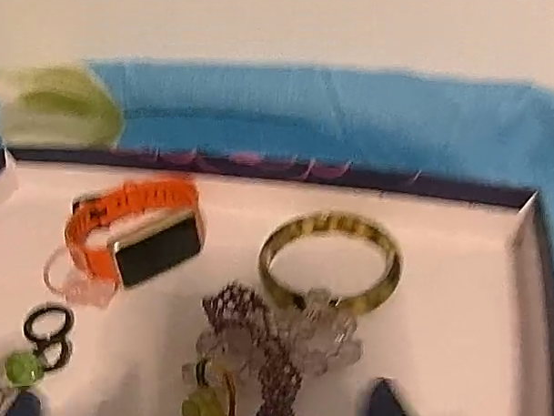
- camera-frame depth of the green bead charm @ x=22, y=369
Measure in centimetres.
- 21cm
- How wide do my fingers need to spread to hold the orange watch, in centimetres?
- 6cm
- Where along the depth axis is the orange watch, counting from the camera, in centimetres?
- 24cm
